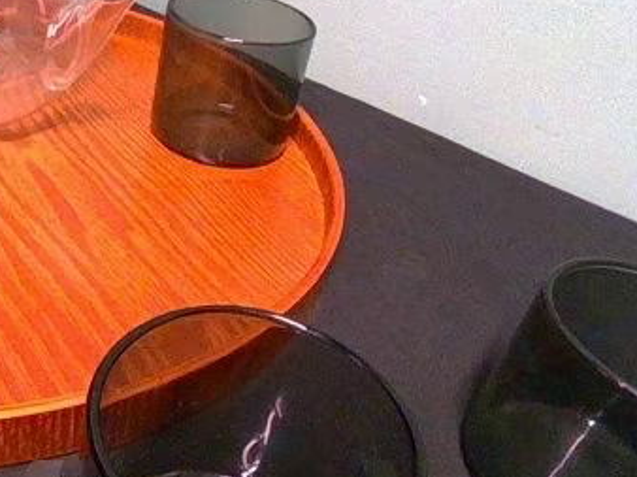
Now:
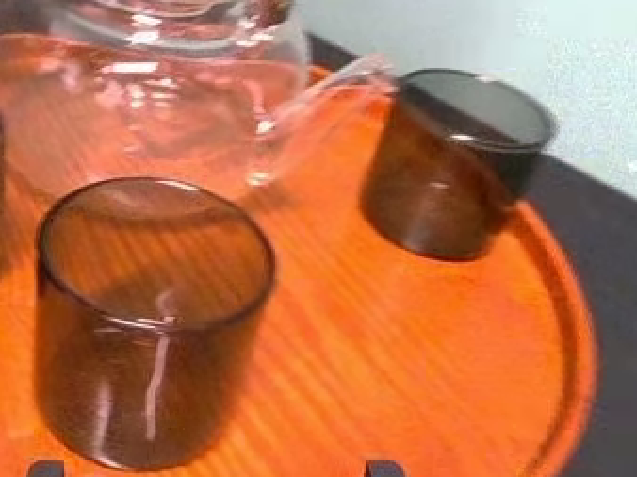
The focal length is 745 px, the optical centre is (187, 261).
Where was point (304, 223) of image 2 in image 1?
[91, 137]
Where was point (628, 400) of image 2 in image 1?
[393, 286]
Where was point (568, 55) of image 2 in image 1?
out of view
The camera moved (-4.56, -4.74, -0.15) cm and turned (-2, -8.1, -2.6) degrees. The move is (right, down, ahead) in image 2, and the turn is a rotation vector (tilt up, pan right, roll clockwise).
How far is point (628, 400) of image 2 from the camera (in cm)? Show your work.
Same point in image 1: (393, 286)
Lens distortion: small
With the camera's turn undone = (393, 286) rotated by (2, 8.1, 2.6) degrees = (511, 273)
Shift in y = 273 − 400 = -127 px
Pixels from centre = 273 − 261 = 12 px
Depth = (focal length × move down − pixels from centre × move ahead) / shift = (745 × (-4.74) − 12 × (-0.15)) / (-127) = (-3531.3 − (-1.8)) / (-127) = -3529.5 / (-127) = 27.8 cm
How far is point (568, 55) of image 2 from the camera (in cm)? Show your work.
Same point in image 1: out of view, so can't triangulate
Estimated depth ≈ 41.1 cm
